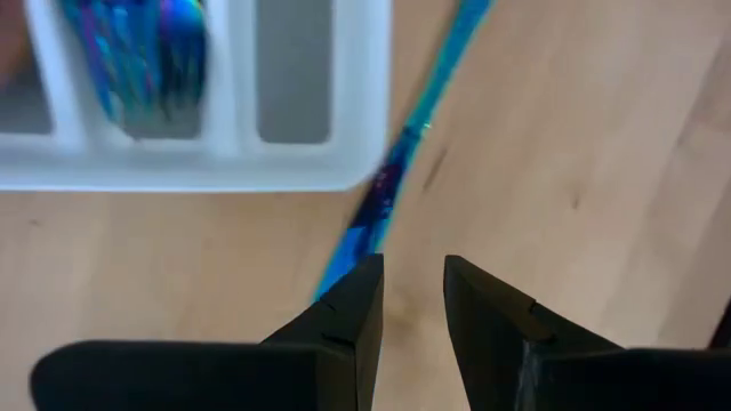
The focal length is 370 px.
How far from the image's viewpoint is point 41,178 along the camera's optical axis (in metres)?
0.14

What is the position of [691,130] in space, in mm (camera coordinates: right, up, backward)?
(198, 49, -224)

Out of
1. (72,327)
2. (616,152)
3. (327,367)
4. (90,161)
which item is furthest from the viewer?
(616,152)

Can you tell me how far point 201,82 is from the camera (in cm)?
16.0

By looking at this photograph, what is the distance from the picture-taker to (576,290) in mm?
232

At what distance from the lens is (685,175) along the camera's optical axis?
0.23 meters

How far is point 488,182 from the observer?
8.20 inches

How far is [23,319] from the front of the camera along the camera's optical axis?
0.578ft

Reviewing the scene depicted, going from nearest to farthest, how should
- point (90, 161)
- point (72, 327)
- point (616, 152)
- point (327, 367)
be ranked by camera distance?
point (327, 367)
point (90, 161)
point (72, 327)
point (616, 152)

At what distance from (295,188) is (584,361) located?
113 mm

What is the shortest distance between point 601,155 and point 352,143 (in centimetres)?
15.3

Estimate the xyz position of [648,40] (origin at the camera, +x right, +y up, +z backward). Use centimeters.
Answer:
(15.9, 9.7, -20.8)

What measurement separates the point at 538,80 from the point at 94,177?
0.21 metres

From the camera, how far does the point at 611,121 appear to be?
0.702 feet

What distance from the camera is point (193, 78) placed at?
0.514ft

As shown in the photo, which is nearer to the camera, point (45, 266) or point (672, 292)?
point (45, 266)

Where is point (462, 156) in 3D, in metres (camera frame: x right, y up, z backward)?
(0.051, 0.029, -0.203)

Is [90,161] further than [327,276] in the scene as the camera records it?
No

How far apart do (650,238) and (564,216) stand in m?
0.07

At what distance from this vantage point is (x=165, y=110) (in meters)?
0.16

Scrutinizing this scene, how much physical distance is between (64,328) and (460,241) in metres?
0.21

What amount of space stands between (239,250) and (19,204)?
98 millimetres

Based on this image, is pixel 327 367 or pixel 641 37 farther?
pixel 641 37
